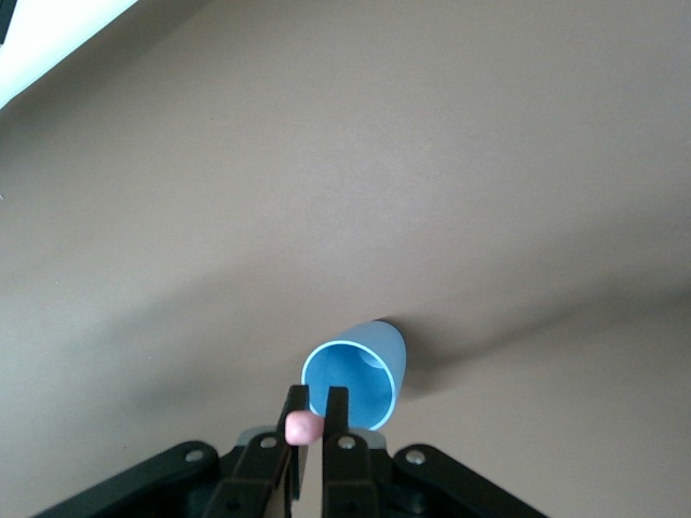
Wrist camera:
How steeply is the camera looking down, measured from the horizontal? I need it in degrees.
69
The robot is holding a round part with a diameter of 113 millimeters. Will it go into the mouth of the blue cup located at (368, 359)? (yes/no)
No.
